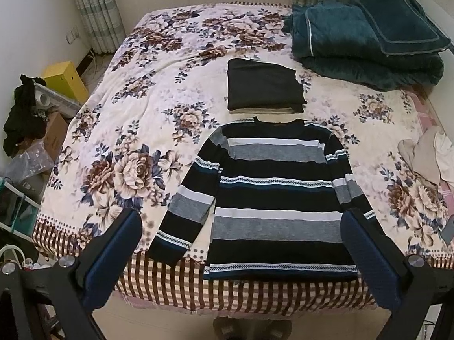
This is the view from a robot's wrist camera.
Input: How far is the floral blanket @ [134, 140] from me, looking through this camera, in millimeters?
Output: 871 millimeters.
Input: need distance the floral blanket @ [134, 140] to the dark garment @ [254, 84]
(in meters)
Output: 0.53 meters.
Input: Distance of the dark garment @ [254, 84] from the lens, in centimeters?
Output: 95 centimeters.
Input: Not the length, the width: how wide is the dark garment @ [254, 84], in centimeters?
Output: 31 centimeters.
